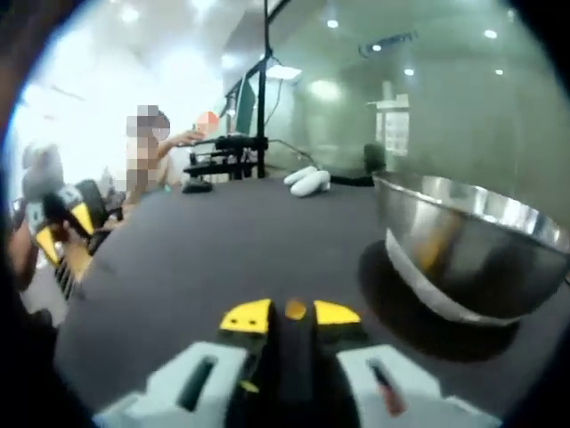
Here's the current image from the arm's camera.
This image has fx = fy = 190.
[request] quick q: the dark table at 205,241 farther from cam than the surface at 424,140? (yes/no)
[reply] No.
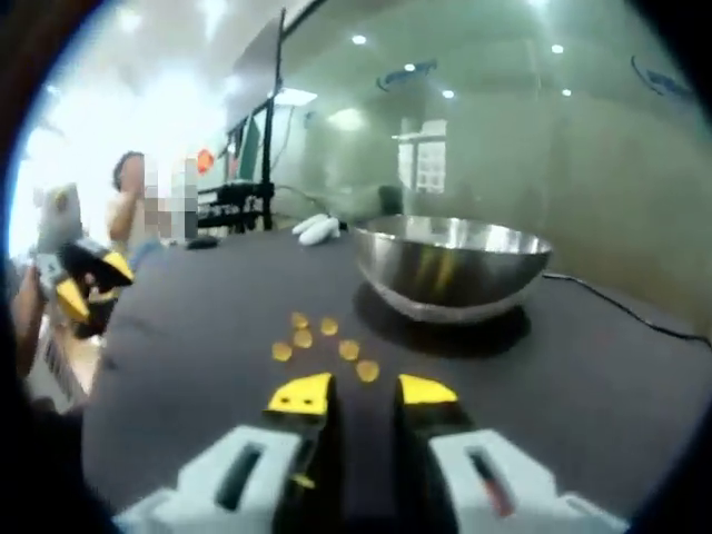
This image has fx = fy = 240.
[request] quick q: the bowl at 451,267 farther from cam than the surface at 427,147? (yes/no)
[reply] No.
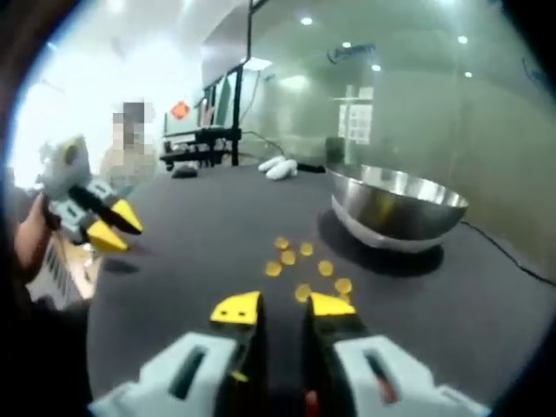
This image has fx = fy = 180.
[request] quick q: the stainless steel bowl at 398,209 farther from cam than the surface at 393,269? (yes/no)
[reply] No.
